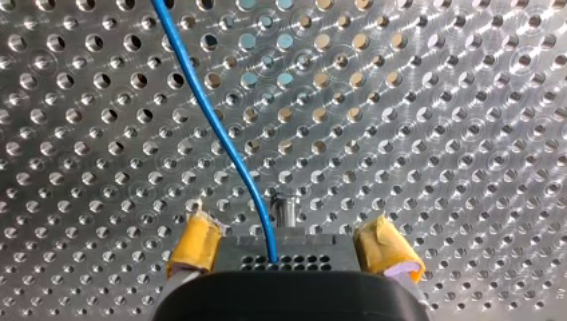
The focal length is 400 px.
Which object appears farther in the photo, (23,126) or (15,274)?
(15,274)

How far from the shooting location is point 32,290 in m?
0.288

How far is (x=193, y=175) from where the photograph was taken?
0.833ft

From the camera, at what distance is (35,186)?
250mm

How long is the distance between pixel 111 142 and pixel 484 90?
217 millimetres

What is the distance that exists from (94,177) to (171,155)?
0.053 metres

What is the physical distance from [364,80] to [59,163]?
0.613ft

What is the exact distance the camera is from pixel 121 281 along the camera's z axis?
28.6 cm

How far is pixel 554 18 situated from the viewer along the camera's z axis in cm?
21.1

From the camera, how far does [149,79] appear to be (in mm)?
222

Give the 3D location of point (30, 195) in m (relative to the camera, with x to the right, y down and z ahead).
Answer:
(-0.160, 0.015, 0.253)

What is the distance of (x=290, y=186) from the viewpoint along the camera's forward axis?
0.253 metres

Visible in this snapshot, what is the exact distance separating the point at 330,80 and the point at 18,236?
226mm

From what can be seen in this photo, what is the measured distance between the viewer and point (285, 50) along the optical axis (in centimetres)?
21.6

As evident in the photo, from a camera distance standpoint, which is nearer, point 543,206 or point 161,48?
point 161,48

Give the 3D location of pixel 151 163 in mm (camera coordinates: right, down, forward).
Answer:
(-81, -5, 245)

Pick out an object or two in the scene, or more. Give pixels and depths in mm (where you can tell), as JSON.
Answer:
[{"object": "small pin", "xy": [285, 206], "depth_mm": 252}, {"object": "perforated table", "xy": [470, 100], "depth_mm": 230}, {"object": "blue cable", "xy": [221, 134]}, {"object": "connector", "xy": [301, 256]}]

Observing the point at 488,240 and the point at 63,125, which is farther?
the point at 488,240
